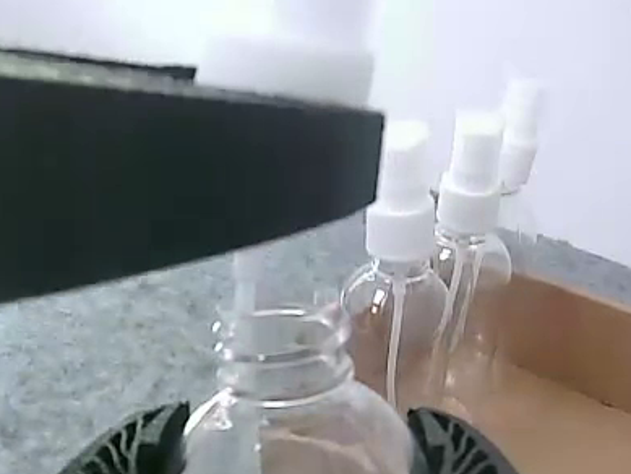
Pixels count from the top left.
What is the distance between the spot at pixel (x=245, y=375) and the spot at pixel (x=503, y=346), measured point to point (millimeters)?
277 millimeters
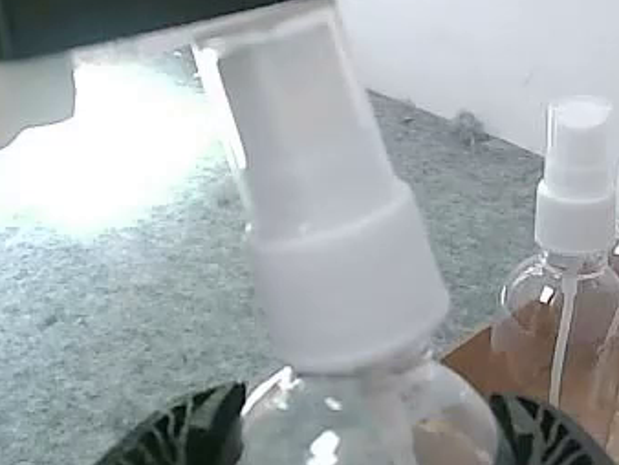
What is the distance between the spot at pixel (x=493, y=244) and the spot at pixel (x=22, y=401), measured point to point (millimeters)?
246 millimeters
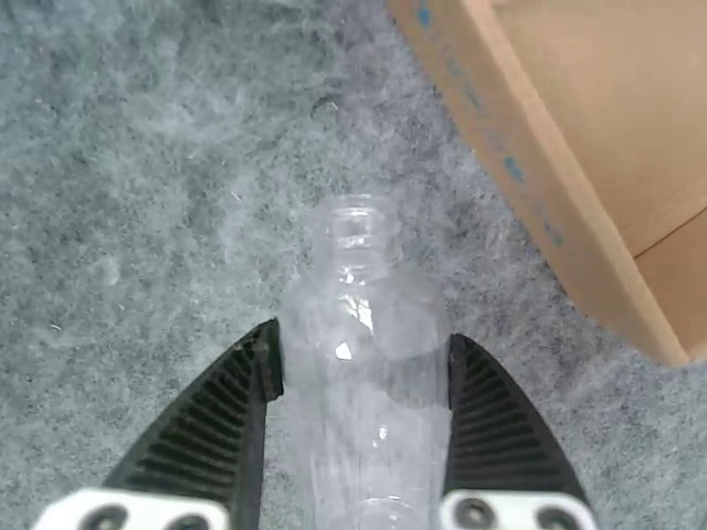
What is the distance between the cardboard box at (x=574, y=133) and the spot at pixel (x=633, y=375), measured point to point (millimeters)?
96 millimeters
